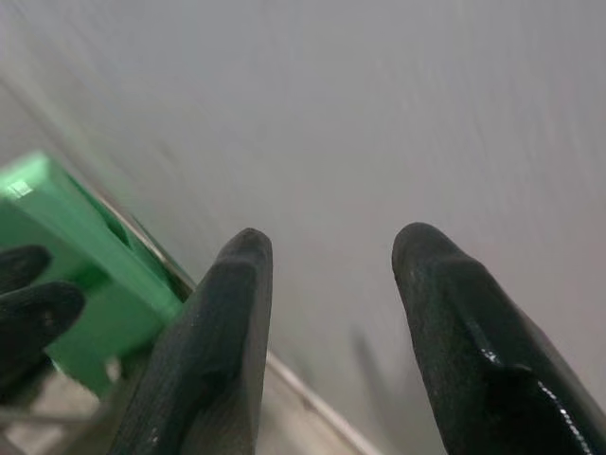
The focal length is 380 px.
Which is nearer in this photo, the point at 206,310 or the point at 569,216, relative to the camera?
the point at 206,310

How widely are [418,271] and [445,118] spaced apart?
0.242ft

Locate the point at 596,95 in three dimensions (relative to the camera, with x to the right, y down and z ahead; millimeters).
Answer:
(76, -33, 98)

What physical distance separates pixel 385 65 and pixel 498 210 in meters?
0.067

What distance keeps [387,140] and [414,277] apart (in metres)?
0.088

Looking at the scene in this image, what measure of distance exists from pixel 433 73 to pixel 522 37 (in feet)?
0.097

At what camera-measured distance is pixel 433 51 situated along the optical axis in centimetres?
12.3

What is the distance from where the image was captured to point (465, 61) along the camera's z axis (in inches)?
4.60

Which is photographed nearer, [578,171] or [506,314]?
[506,314]

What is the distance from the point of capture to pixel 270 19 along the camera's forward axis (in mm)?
167

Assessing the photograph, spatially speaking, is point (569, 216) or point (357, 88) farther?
point (357, 88)

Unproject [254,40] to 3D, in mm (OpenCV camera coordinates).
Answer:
(-24, -88, 184)

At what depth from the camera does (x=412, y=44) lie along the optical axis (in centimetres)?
12.6

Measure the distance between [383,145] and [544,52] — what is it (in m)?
0.070

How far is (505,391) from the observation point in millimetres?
56

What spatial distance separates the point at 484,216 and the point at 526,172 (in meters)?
0.025

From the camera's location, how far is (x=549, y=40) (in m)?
0.097

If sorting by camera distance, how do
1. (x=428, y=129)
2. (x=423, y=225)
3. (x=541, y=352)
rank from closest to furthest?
(x=541, y=352) < (x=423, y=225) < (x=428, y=129)

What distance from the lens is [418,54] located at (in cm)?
12.7

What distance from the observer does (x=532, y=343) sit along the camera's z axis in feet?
0.197

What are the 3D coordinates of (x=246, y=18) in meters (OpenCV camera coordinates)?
(-0.026, -0.096, 0.178)

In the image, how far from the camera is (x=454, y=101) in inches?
5.02

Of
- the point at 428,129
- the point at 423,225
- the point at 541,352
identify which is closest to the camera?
the point at 541,352
